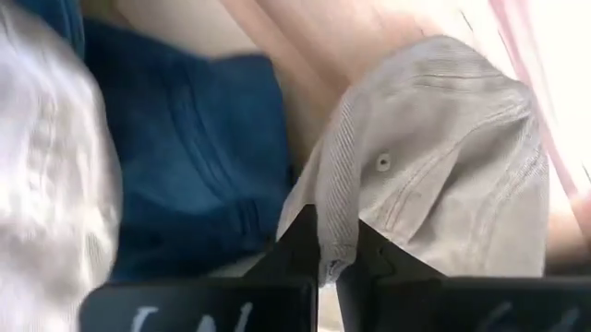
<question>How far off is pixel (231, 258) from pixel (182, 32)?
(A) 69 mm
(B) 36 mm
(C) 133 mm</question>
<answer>C</answer>
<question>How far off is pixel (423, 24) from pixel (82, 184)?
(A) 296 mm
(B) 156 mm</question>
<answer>B</answer>
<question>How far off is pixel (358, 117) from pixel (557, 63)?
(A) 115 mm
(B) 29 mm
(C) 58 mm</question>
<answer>A</answer>
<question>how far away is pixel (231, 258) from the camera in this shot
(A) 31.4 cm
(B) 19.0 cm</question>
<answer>B</answer>
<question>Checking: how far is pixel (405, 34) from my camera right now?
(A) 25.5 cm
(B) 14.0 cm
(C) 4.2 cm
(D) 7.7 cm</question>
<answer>B</answer>
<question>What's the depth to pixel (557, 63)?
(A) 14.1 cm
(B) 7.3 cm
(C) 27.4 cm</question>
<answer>A</answer>
